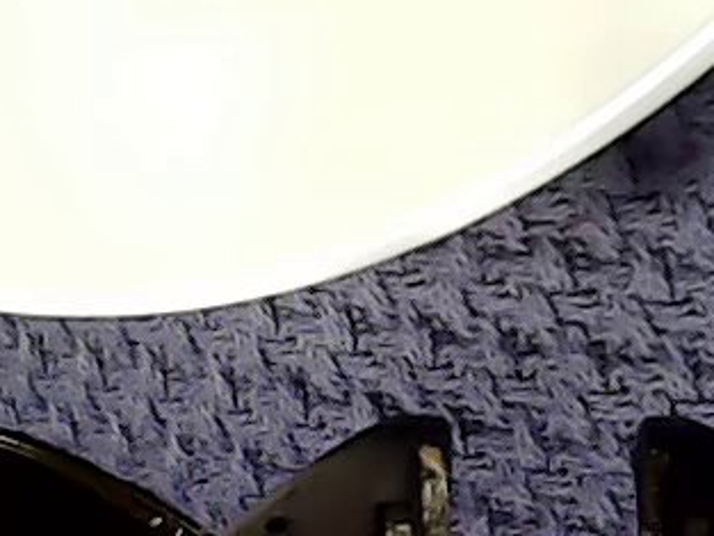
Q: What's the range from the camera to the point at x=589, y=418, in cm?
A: 14.3
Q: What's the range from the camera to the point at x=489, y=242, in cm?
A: 14.1
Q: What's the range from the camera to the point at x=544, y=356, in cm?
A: 14.3
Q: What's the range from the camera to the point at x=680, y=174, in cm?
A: 12.6
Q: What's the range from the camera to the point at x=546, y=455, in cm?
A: 14.8
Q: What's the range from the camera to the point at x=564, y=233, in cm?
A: 13.6
